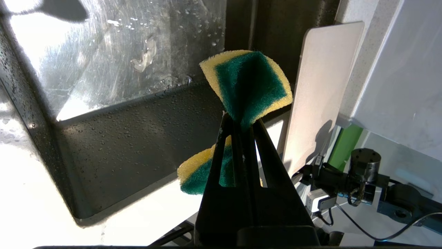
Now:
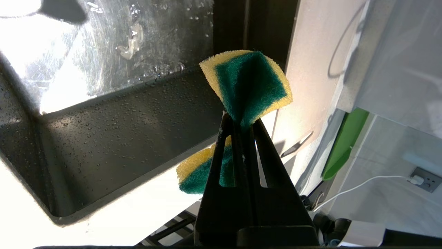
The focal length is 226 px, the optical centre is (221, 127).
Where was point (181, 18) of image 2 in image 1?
[191, 35]
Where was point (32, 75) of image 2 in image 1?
[53, 84]
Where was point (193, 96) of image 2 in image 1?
[200, 108]
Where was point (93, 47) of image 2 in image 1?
[110, 60]
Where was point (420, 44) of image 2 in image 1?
[410, 68]
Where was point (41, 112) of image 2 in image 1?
[58, 119]
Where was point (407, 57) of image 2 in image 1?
[399, 79]
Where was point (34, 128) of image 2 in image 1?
[51, 133]
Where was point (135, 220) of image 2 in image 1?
[146, 225]
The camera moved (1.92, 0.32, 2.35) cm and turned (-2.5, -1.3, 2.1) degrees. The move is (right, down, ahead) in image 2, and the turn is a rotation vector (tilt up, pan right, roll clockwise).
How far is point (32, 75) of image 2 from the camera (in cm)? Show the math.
Match in image 1: (53, 84)
Lens distortion: small
Corrected for the turn = (53, 84) rotated by (2.5, 1.3, -2.1) degrees = (58, 81)
Parallax in x = 58 - 32 = 26 px
Pixels from centre = 58 - 221 = -163 px
Depth = (focal length * move right - pixels from centre * move ahead) / parallax = (226 * 1.92 - (-163) * 2.35) / 26 = (433.92 - (-383.05)) / 26 = 816.97 / 26 = 31.4 cm
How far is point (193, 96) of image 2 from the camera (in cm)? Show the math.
Match in image 1: (200, 108)
Lens distortion: small
Corrected for the turn = (200, 108) rotated by (2.5, 1.3, -2.1) degrees = (204, 99)
Parallax in x = 204 - 193 = 11 px
Pixels from centre = 204 - 221 = -17 px
Depth = (focal length * move right - pixels from centre * move ahead) / parallax = (226 * 1.92 - (-17) * 2.35) / 11 = (433.92 - (-39.95)) / 11 = 473.87 / 11 = 43.1 cm
